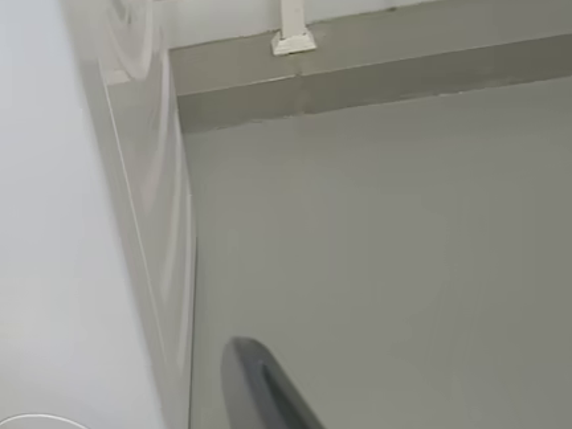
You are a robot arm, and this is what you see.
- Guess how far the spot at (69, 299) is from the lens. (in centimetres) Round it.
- approximately 39 centimetres
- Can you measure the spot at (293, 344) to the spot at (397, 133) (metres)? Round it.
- approximately 0.44 metres
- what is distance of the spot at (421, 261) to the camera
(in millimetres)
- approximately 769 millimetres
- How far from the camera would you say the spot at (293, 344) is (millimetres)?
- approximately 669 millimetres
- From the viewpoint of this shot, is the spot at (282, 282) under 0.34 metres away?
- nope
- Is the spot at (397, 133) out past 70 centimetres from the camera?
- yep
